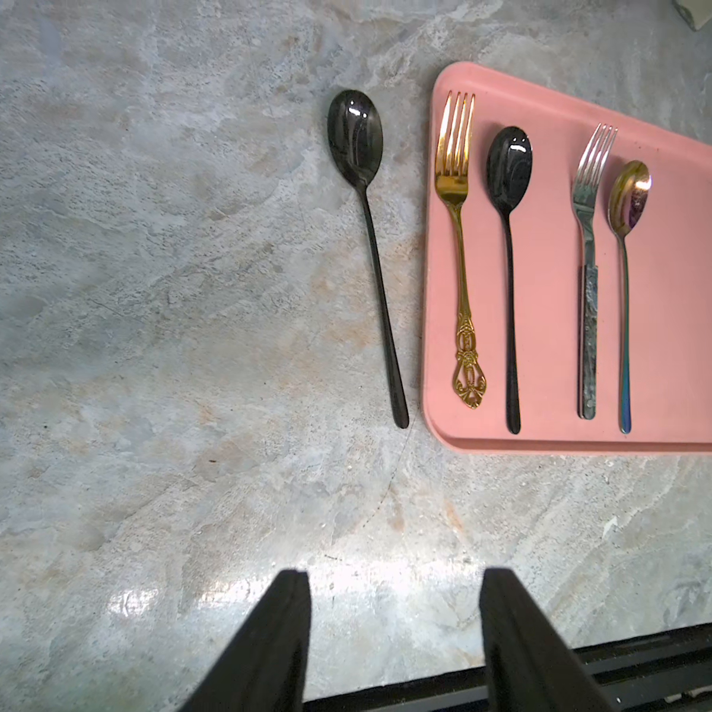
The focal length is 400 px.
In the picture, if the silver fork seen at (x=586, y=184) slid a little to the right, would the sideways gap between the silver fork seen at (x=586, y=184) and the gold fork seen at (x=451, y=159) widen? yes
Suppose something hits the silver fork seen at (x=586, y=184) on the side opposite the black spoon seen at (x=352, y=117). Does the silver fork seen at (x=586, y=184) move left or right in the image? left
